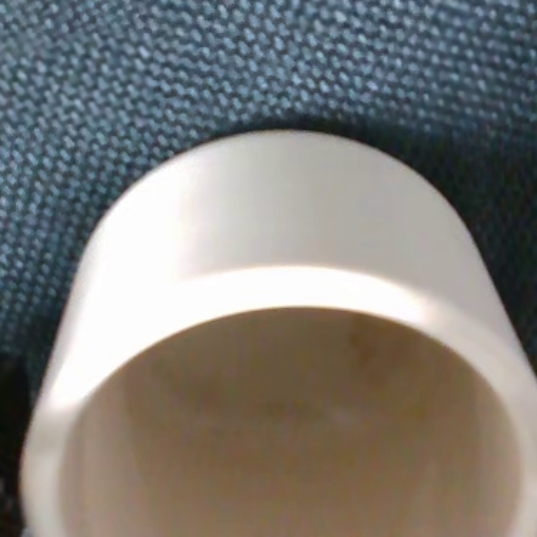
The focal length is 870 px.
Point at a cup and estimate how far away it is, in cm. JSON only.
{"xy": [288, 358], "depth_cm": 12.3}
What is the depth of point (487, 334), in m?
0.08
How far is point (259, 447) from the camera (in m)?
0.12
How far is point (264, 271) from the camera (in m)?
0.08
